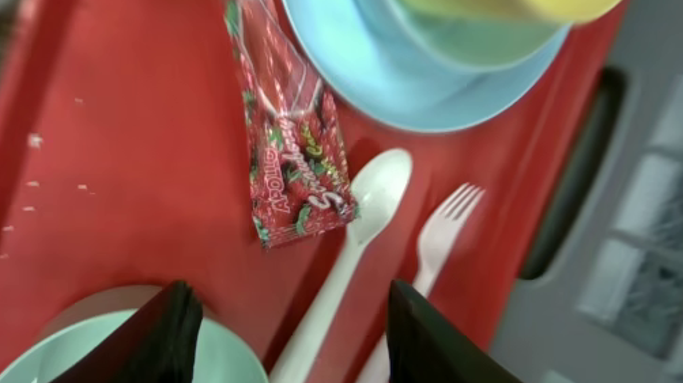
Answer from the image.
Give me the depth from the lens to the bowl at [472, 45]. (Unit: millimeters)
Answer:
205 mm
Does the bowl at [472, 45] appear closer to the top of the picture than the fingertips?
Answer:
yes
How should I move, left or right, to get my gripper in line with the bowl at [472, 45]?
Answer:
right
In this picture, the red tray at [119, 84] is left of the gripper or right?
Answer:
left
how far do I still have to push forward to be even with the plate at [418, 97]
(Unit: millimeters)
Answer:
159 mm
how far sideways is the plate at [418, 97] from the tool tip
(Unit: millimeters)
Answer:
69 mm to the right
